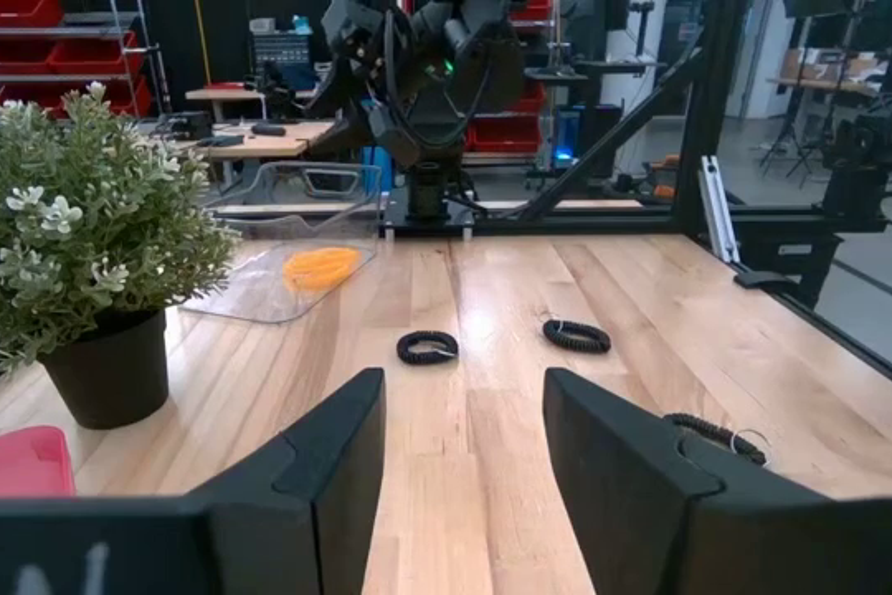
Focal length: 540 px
which way to nudge the arm for the pink bin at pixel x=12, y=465, left or right -> left
Forward distance along the approach axis, fingertips to the pink bin? -> 5.2 inches
How much should the hand move up or down, in its own frame, to line up with the pink bin? -> down 4.6 inches
